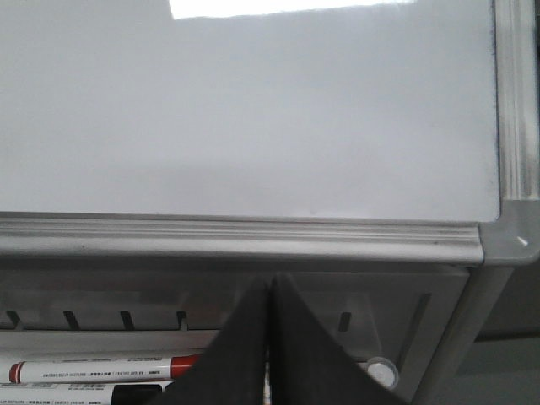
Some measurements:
[INFO] true distance the surface at (465,35) to the surface at (266,230): 140 mm.
[INFO] the surface at (359,238) depth estimate: 196 mm.
[INFO] the surface at (266,230) z-depth: 198 mm.
[INFO] the surface at (429,259) camera distance: 193 mm.
[INFO] the surface at (398,134) depth from viewpoint: 203 mm.
